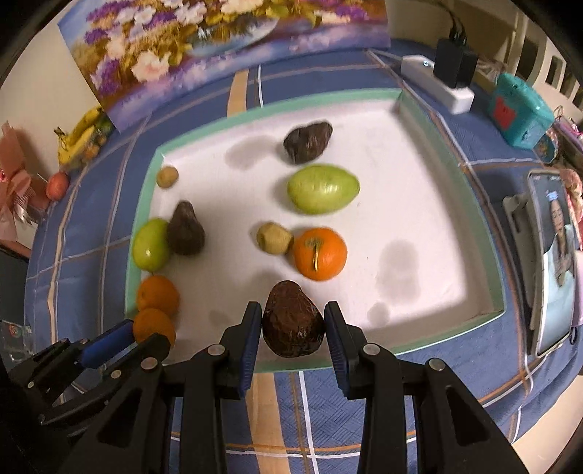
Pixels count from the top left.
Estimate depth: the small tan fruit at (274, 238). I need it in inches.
about 5.9 in
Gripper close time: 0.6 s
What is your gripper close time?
0.6 s
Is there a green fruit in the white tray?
Yes, there is.
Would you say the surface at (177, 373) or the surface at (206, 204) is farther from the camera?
the surface at (206, 204)
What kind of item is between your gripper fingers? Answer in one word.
Fruit
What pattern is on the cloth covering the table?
It has a dark blue plaid pattern with light and tan lines.
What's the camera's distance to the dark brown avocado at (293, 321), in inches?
about 4.3 in
